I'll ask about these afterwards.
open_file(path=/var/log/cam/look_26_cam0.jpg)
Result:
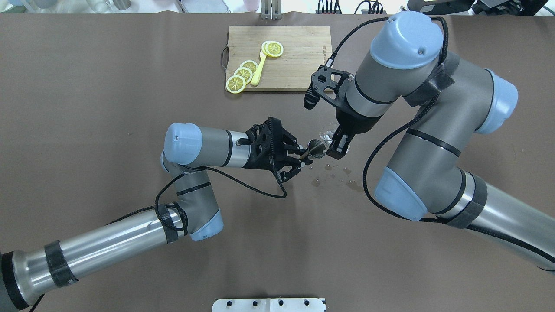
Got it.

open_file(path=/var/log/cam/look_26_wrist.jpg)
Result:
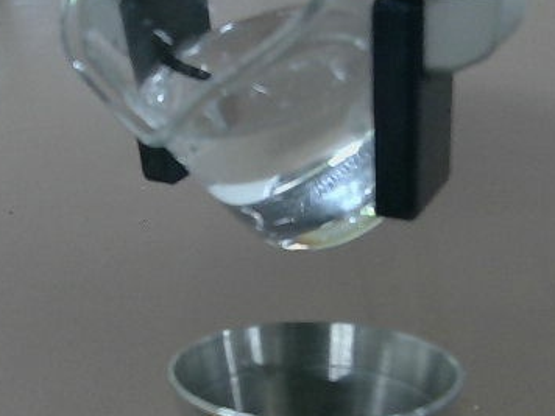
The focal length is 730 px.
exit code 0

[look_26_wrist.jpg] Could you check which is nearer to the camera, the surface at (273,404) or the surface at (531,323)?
The surface at (273,404)
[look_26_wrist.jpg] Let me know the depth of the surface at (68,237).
0.461 metres
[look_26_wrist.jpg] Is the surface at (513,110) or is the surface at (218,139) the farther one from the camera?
The surface at (513,110)
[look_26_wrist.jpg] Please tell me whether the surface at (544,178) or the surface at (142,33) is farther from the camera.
The surface at (544,178)
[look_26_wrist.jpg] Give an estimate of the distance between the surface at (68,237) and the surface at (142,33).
0.353 metres
